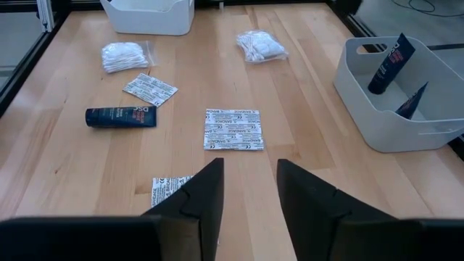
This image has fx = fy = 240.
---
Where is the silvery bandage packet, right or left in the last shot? Left.
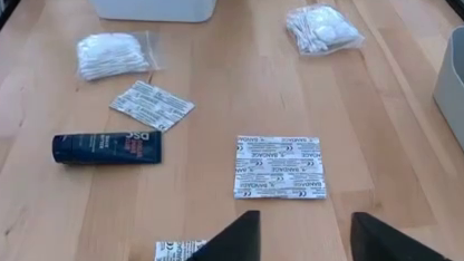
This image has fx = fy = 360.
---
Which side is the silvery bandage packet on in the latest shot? Left.
